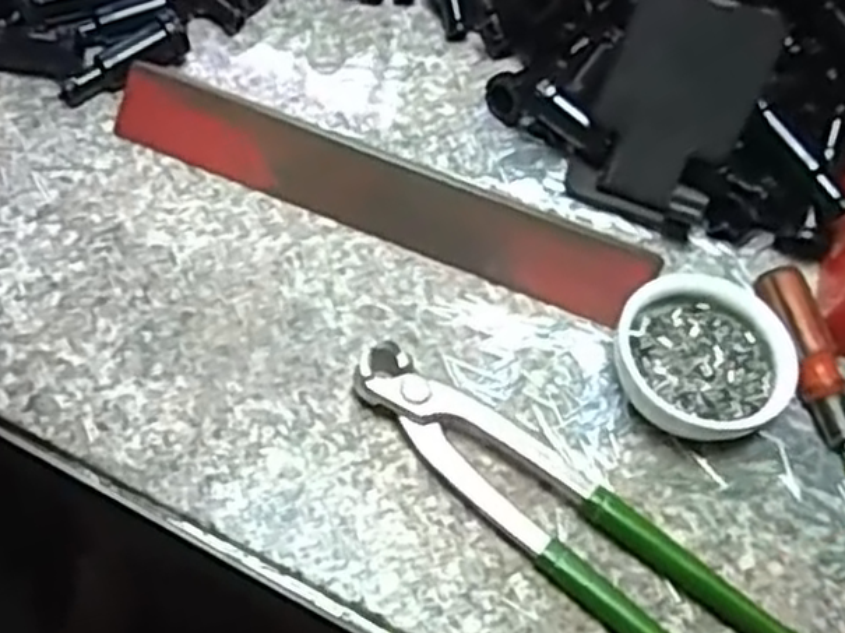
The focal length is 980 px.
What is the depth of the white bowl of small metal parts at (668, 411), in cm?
41.1
